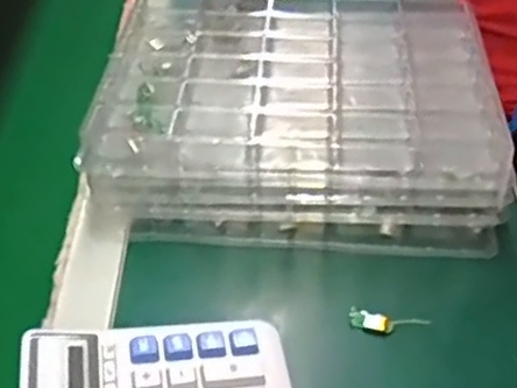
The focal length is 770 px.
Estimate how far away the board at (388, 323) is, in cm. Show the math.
Edges: (349, 312), (429, 325)
True size ≈ 5.5 cm
Size in pixels = √((429 − 349)² + (325 − 312)²) = 81 px
Distance from the camera = focal length × true size / size in pixels = 770 × 5.5 / 81 = 52.3 cm
